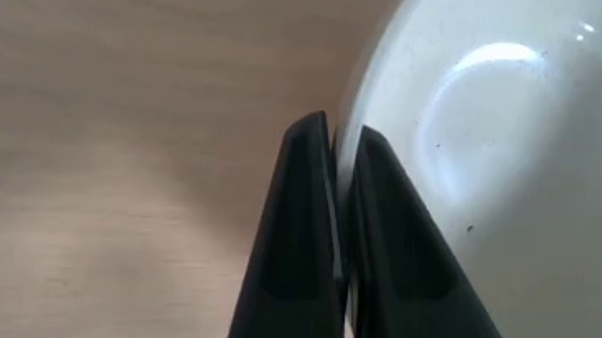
Input: Given the surface at 58,88 and the surface at 239,35, return the one closer to the camera.
A: the surface at 58,88
B: the surface at 239,35
Output: A
Input: 3.5 inches: is the surface at 58,48 farther than that from the camera?
A: No
B: Yes
Output: B
Input: Please report the distance between the lens and the surface at 56,17.
A: 5.8 inches
B: 11.3 inches
Output: A
Input: If I'm looking through this camera, how far away is the surface at 228,241?
A: 10.7 inches
B: 2.2 inches
C: 6.3 inches
D: 3.7 inches
Output: C
Input: i need the depth for the surface at 83,253
A: 5.6 inches
B: 3.3 inches
C: 2.0 inches
D: 1.2 inches
Output: A
Input: Could you estimate how far the surface at 223,27 is from the camera?
A: 4.6 inches
B: 2.1 inches
C: 3.1 inches
D: 6.8 inches
Output: D
Input: How long would a straight line from the surface at 58,48 to the surface at 58,88 be?
A: 2.1 inches
B: 0.4 inches
C: 1.0 inches
Output: B
